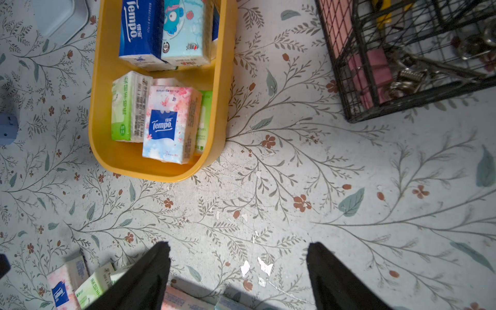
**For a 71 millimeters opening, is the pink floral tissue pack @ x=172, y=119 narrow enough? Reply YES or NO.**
YES

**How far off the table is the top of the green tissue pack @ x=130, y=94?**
Approximately 67 millimeters

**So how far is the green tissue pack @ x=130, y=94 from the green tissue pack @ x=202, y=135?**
Approximately 89 millimeters

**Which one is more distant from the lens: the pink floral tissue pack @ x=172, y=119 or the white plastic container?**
The white plastic container

